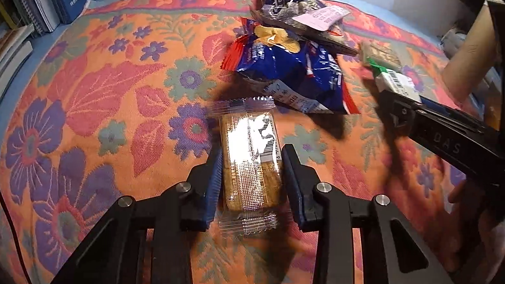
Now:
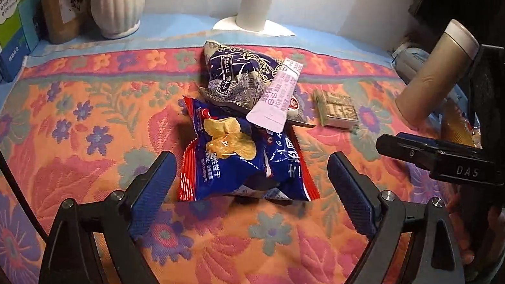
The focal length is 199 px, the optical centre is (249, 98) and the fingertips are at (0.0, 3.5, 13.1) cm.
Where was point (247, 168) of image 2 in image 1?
[290, 59]
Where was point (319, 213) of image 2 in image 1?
[358, 141]
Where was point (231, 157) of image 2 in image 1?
[276, 46]
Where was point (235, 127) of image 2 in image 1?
[282, 33]
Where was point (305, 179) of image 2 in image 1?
[346, 98]
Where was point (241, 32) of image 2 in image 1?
out of view
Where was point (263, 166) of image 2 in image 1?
[305, 64]
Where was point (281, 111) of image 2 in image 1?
[324, 22]
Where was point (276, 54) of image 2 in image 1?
[326, 3]
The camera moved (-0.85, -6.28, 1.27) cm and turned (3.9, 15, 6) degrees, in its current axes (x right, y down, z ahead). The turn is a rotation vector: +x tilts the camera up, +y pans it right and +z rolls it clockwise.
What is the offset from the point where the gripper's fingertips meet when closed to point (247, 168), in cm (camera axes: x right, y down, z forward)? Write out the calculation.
Same point in image 1: (290, 59)
Lens distortion: small
Without the rotation = (290, 59) rotated by (-3.9, -15, -6) degrees = (234, 72)
Disparity in y = 72 - 168 = -96 px
Pixels from centre = 72 - 98 = -26 px
Depth = (focal length · move down - pixels from centre · move ahead) / disparity = (199 · (-6.28) - (-26) · 1.27) / (-96) = (-1249.72 - (-33.02)) / (-96) = -1216.7 / (-96) = 12.7 cm
Right of the camera = (x - centre x) · depth / focal length = (247 - 249) · 12.7 / 199 = -0.1 cm
Down from the camera = (y - centre y) · depth / focal length = (168 - 98) · 12.7 / 199 = 4.5 cm
From the fingertips = (right, down, depth) - fingertips = (-0.1, 4.5, 12.7) - (0.0, 3.5, 13.1) = (-0.1, 1.0, -0.4) cm
Between the fingers? maybe
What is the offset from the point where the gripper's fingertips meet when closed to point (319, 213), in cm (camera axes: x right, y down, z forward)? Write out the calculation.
Same point in image 1: (358, 141)
Lens distortion: too large to triangulate
Estimated depth ≈ 14.7 cm
Right of the camera ≈ 6.2 cm
Down from the camera ≈ 10.1 cm
From the fingertips = (right, down, depth) - fingertips = (6.2, 10.1, 14.7) - (0.0, 3.5, 13.1) = (6.2, 6.6, 1.6) cm
Between the fingers? no
